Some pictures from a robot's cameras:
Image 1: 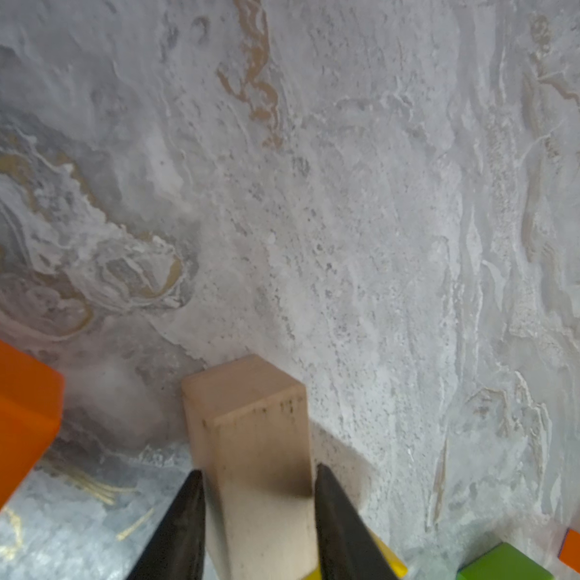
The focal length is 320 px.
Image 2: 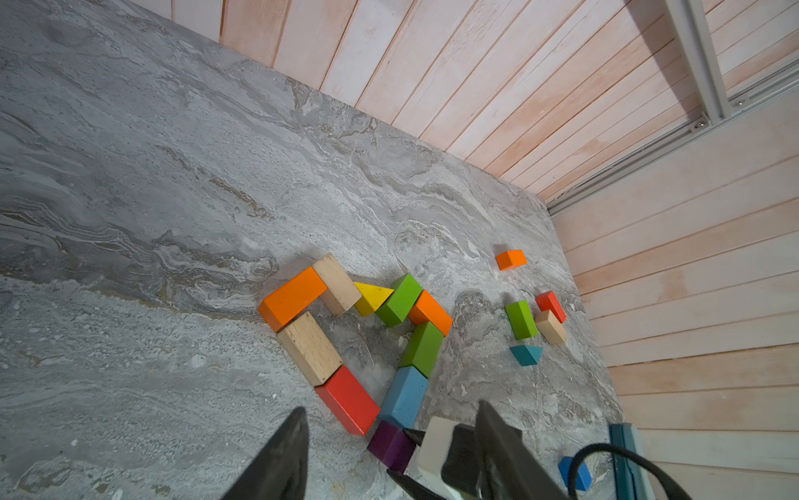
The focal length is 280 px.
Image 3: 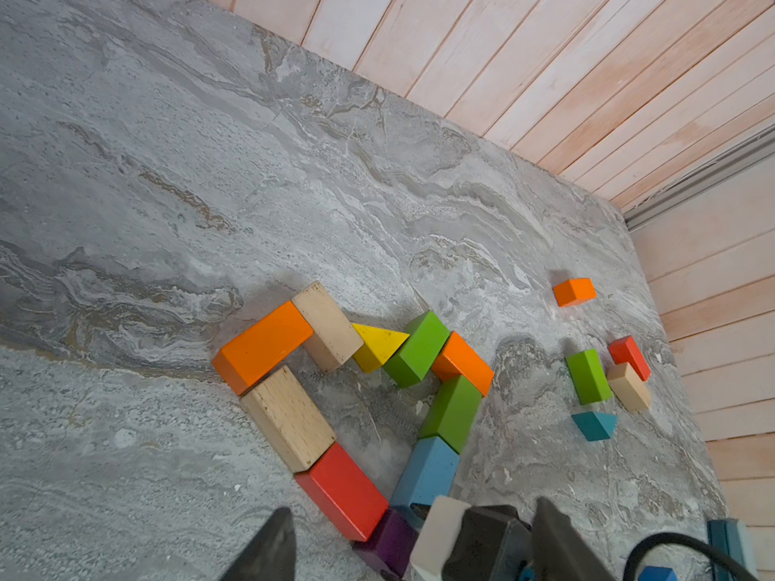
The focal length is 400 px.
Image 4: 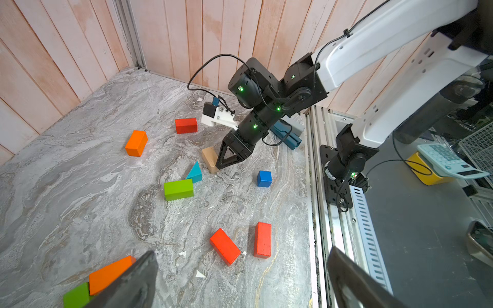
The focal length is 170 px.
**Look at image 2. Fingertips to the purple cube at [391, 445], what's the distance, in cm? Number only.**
21.3

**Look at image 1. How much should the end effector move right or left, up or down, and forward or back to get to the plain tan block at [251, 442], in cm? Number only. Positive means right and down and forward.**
(-0.2, -1.9, -0.3)

